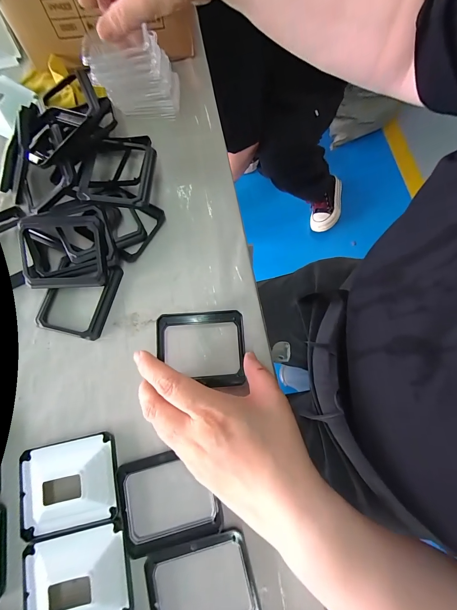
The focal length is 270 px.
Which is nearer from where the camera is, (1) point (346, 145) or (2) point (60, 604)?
(2) point (60, 604)

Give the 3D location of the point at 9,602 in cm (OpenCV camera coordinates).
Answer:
(-17.2, 23.3, 21.4)

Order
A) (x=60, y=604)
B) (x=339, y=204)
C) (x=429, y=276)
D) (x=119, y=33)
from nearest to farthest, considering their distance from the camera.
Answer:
(x=429, y=276) → (x=60, y=604) → (x=119, y=33) → (x=339, y=204)

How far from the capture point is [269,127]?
2.656 feet

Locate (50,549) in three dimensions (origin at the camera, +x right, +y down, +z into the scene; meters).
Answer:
(-0.140, 0.193, 0.215)

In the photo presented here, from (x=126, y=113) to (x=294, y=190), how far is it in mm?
683

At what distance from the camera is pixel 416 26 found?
227mm

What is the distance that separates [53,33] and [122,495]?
0.487 meters

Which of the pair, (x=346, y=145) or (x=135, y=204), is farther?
(x=346, y=145)

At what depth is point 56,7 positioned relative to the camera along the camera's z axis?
11.29 inches

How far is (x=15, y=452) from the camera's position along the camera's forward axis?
0.239 m

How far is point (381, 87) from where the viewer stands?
10.71 inches

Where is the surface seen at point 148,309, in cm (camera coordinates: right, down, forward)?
(-8.1, 0.5, 27.5)

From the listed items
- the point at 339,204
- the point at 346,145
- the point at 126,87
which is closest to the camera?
the point at 126,87

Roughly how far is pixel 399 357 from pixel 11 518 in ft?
1.089

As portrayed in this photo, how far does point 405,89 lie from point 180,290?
0.295 m

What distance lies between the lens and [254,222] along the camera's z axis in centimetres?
114.3

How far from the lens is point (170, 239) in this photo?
0.294 metres

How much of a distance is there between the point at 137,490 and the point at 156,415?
0.300 feet

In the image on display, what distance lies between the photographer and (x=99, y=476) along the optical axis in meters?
0.228

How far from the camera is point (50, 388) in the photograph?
25.5 cm

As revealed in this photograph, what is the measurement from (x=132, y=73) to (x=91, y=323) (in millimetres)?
264

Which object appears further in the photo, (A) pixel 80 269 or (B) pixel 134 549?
(A) pixel 80 269
